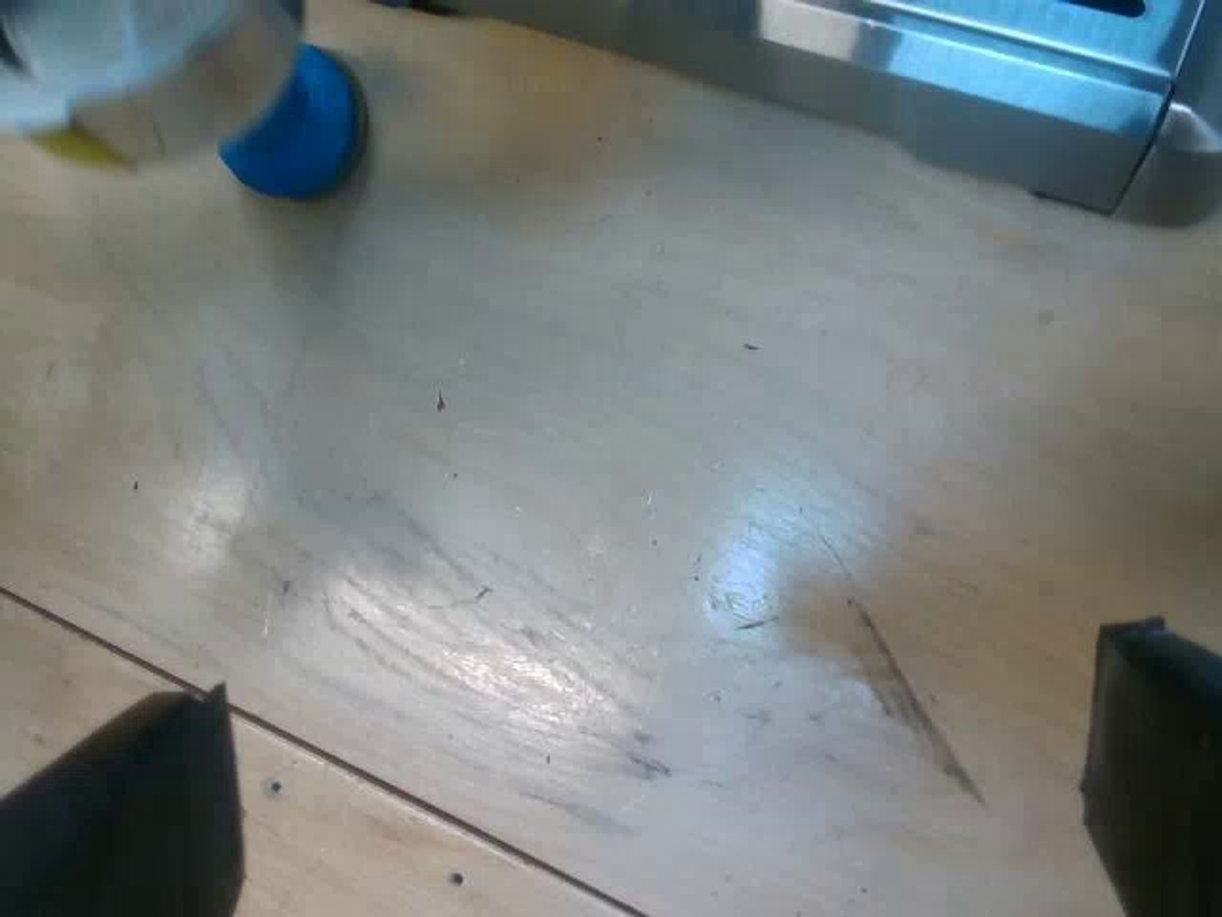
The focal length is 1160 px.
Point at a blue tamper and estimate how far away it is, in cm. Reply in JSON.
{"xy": [296, 123], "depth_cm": 37.1}
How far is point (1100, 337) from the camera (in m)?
0.333
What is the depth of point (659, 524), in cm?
36.3
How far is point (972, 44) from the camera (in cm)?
28.8
